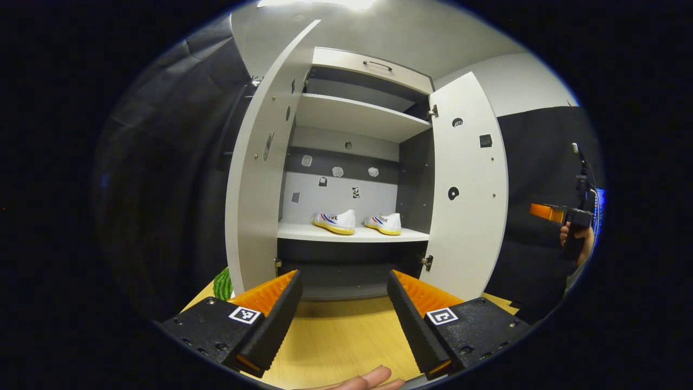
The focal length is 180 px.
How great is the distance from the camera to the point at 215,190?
74.3 cm

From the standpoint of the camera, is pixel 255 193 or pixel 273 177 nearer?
pixel 255 193

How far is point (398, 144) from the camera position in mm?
791

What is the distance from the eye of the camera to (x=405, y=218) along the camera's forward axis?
0.676 meters

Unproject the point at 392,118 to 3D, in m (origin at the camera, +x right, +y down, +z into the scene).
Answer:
(0.163, -0.309, 0.542)

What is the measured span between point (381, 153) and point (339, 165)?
212 millimetres

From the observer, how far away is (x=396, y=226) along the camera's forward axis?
19.23 inches

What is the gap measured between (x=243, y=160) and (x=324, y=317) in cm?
55.6

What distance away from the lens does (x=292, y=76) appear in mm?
243

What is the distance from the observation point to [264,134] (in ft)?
0.639

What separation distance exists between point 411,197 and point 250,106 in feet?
2.090

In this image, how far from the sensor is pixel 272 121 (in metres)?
0.220

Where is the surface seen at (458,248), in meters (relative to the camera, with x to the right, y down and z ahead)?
(0.297, 0.158, 0.369)

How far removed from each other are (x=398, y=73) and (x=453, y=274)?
791 mm

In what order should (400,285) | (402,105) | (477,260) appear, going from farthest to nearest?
1. (402,105)
2. (477,260)
3. (400,285)

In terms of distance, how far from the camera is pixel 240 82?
2.157ft

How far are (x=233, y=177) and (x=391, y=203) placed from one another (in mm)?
724

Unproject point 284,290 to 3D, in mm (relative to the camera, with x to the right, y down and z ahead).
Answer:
(-45, 79, 104)

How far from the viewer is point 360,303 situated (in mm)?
522

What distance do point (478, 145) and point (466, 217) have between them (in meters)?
0.218

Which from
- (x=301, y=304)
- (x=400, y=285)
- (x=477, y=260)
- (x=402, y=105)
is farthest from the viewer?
(x=402, y=105)

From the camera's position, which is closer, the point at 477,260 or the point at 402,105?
the point at 477,260

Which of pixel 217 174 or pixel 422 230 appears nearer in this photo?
pixel 422 230
